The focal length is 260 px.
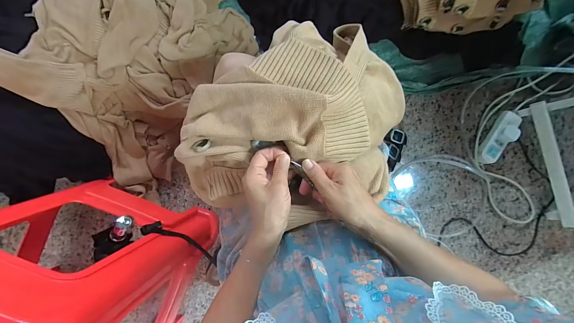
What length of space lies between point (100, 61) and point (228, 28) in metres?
0.345

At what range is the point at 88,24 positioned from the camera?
0.645 meters

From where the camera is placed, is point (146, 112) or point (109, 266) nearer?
point (109, 266)

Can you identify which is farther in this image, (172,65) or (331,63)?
(172,65)

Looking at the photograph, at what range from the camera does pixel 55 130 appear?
677mm

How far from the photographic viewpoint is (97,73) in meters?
0.647

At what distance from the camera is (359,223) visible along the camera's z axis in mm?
316

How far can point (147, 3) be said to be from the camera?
646 millimetres

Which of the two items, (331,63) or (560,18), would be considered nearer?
(331,63)

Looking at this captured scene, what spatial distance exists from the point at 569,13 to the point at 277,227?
0.967 metres

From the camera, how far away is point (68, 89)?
64.2 cm

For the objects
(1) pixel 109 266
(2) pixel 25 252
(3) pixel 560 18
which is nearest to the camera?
(1) pixel 109 266

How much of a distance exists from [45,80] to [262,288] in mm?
699

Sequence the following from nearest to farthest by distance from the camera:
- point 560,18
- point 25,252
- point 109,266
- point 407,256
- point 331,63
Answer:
point 407,256
point 331,63
point 109,266
point 25,252
point 560,18

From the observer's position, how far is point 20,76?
0.591 m

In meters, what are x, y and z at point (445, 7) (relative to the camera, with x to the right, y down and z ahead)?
(0.352, -0.341, 0.574)

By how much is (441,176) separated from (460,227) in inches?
6.77

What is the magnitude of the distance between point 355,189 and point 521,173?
767 millimetres

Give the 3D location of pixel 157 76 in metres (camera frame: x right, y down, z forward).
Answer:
(-0.333, -0.218, 0.664)

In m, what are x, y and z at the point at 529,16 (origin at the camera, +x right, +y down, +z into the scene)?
(0.674, -0.402, 0.719)

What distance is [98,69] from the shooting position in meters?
0.639

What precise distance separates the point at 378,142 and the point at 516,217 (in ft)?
2.173

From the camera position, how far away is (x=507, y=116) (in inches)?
29.67
